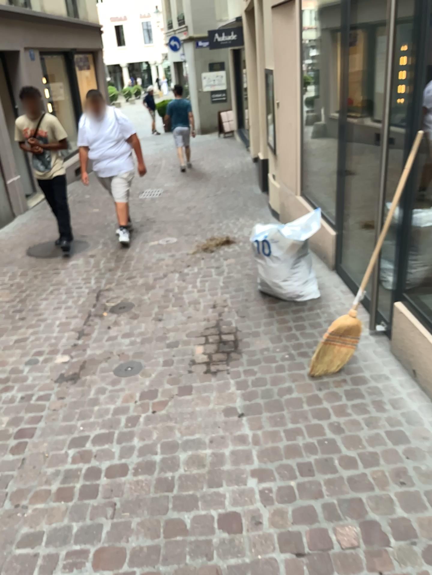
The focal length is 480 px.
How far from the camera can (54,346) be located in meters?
3.37

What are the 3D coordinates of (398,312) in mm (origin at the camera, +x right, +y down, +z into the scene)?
(1037, 176, 2744)

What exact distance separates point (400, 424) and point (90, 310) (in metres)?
2.51

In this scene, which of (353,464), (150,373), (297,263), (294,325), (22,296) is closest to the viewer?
(353,464)

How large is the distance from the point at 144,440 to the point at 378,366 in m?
1.33

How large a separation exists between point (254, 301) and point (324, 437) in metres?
1.54

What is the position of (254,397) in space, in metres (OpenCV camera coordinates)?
(0.21, 0.62, 2.57)

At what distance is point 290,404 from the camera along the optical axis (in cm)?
248

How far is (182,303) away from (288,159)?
6.53 ft

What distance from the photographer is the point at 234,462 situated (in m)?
2.15

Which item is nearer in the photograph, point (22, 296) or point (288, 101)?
point (22, 296)

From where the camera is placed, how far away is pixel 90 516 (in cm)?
195

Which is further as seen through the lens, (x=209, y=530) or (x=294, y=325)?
(x=294, y=325)

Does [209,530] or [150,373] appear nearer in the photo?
[209,530]

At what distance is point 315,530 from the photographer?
1.80 m

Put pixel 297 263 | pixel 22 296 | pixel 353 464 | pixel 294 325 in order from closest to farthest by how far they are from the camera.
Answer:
pixel 353 464 < pixel 294 325 < pixel 297 263 < pixel 22 296

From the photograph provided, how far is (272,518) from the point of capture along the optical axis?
1.86m

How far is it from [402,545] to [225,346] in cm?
161

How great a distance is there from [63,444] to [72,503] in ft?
1.32

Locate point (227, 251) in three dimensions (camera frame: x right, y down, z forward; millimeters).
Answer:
(120, -292, 4770)

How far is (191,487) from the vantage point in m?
2.04

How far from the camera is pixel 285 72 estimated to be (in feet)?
15.3

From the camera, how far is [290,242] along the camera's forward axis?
3.35 m
